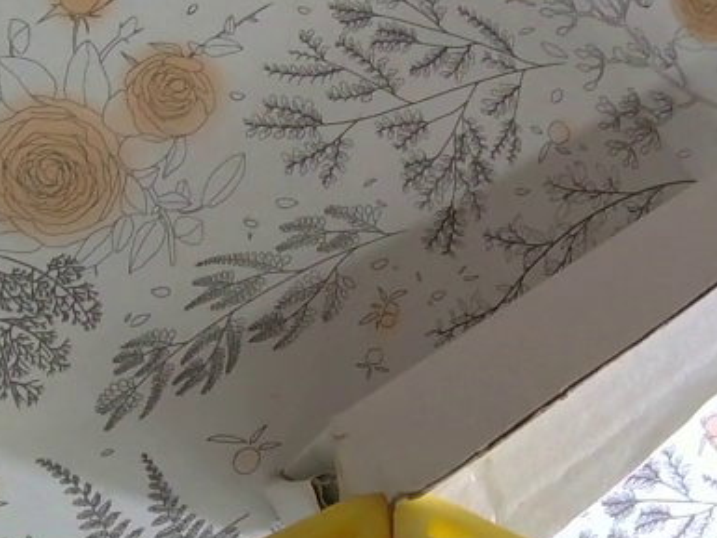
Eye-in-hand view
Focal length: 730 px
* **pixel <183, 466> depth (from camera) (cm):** 22.0
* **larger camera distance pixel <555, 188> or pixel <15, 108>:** pixel <555, 188>
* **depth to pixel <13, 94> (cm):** 21.1
